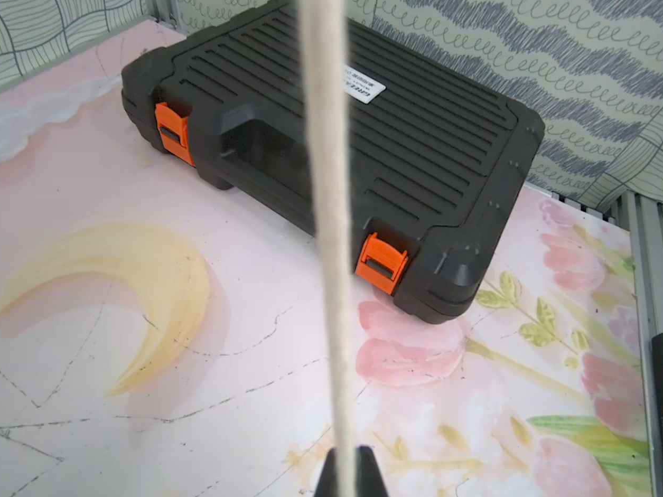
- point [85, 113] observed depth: 41.4 centimeters
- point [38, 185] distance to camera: 35.0 centimeters
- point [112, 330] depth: 27.9 centimeters
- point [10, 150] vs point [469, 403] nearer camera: point [469, 403]
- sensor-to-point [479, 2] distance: 41.2 centimeters
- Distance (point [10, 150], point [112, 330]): 22.6 centimeters
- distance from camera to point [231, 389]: 26.3 centimeters
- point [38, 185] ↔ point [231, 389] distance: 26.5 centimeters
